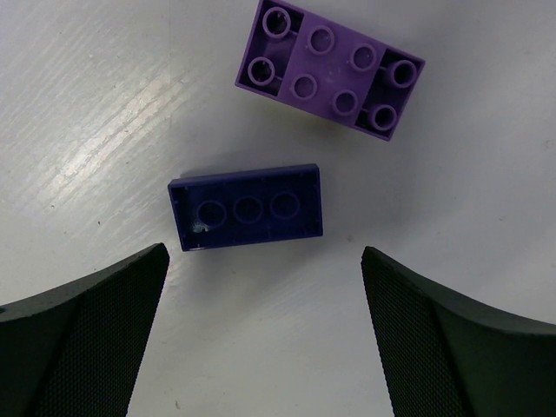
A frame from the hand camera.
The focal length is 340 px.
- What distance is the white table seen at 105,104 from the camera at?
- I'd say 13.9 cm.
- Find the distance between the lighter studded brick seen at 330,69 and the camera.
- Its depth is about 12.0 cm.
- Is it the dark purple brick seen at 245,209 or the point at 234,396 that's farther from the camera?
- The point at 234,396, it's more distant.
